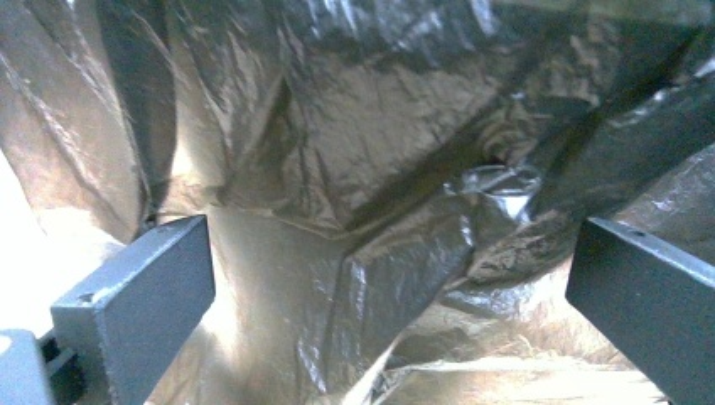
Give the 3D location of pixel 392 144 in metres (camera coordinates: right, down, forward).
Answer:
(0.006, -0.011, 0.068)

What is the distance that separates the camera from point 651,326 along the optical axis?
70mm

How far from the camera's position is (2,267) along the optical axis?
22.5 cm

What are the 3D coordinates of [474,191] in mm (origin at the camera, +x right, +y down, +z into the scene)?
(23, -2, 73)

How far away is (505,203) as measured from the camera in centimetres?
7.3

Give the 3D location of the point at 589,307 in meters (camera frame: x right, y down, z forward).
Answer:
(0.053, 0.024, 0.083)

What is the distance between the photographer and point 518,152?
70 mm

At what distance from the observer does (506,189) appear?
0.073 m

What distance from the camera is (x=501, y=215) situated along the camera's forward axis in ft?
0.240

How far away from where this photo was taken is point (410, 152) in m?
0.068

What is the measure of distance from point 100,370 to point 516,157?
0.080 metres

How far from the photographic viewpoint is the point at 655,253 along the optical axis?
0.067 meters

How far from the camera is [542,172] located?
7.2cm
